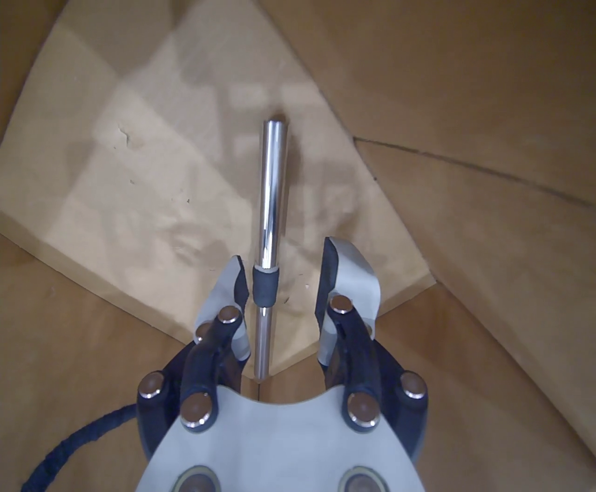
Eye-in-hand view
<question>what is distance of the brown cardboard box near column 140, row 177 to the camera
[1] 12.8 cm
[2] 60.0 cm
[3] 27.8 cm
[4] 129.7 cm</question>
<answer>[1] 12.8 cm</answer>
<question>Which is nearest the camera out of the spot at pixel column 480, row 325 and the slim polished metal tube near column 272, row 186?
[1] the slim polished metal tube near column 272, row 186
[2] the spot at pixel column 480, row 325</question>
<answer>[1] the slim polished metal tube near column 272, row 186</answer>
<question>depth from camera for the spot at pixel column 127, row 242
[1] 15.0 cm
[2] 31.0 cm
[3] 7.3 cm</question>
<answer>[1] 15.0 cm</answer>
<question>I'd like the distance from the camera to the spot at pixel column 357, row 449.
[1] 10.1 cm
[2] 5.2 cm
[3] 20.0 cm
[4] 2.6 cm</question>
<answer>[2] 5.2 cm</answer>
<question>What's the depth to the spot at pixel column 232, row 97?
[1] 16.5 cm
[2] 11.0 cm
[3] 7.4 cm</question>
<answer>[2] 11.0 cm</answer>
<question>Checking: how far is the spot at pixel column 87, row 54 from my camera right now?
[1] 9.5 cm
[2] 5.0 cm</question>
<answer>[1] 9.5 cm</answer>
